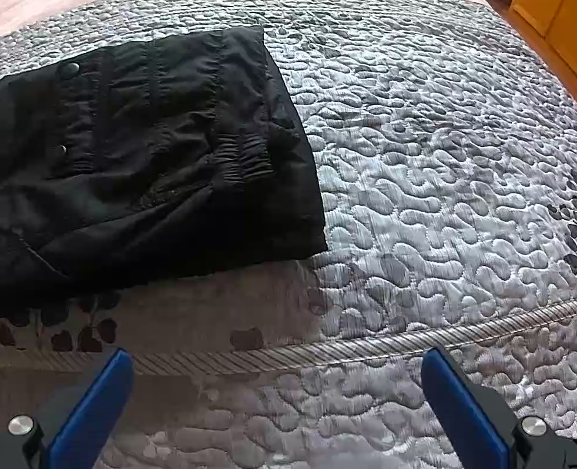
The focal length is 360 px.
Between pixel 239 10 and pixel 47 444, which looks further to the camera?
pixel 239 10

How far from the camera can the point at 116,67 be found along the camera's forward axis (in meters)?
0.25

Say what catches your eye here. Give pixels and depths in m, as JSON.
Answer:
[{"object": "pants", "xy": [130, 161], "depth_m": 0.221}, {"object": "bedspread", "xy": [453, 161], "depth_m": 0.326}]

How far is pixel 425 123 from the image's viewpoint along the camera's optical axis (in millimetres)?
348

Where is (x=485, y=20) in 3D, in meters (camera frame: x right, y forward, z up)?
(0.377, 0.532, 0.414)

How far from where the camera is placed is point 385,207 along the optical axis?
0.971 feet

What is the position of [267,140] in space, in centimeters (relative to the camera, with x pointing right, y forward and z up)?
(-1.3, 22.5, 5.9)

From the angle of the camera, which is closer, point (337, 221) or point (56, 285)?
point (56, 285)

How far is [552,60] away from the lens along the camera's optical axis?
1414 mm

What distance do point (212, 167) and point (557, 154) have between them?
16.32 inches

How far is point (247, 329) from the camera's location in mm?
242

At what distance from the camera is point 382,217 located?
0.955 feet

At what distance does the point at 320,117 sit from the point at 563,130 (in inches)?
14.14

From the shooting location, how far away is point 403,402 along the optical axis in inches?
8.74

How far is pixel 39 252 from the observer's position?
189 mm

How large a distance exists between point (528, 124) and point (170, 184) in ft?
1.40

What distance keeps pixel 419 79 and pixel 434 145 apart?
11.2 cm

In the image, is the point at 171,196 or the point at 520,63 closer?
the point at 171,196
